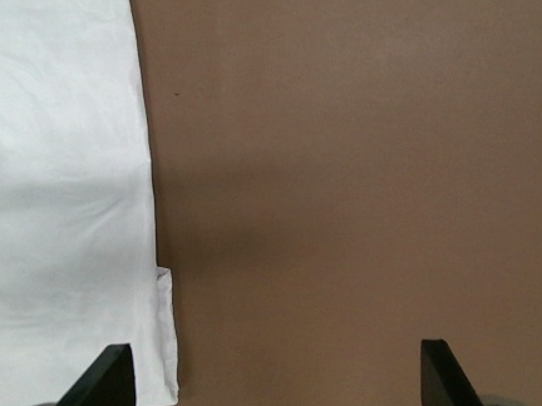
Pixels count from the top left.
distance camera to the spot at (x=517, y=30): 553 mm
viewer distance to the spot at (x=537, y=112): 571 mm
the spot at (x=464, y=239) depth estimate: 615 mm
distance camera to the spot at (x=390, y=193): 611 mm
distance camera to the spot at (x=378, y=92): 584 mm
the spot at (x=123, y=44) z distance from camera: 593 mm
